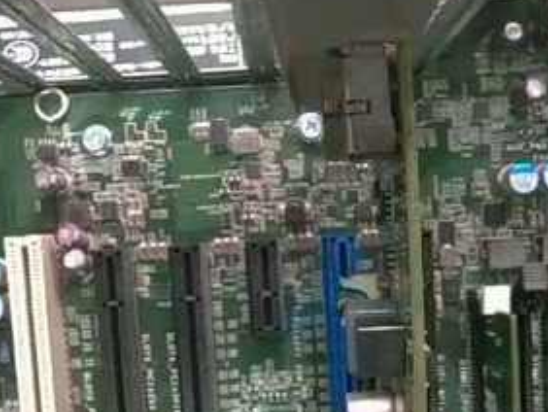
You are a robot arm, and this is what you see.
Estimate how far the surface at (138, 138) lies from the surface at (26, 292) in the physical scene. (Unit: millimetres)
51mm

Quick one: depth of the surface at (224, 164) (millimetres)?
213mm

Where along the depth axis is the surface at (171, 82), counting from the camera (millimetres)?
212mm

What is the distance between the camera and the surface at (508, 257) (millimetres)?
205mm

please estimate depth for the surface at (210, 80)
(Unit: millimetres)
212mm

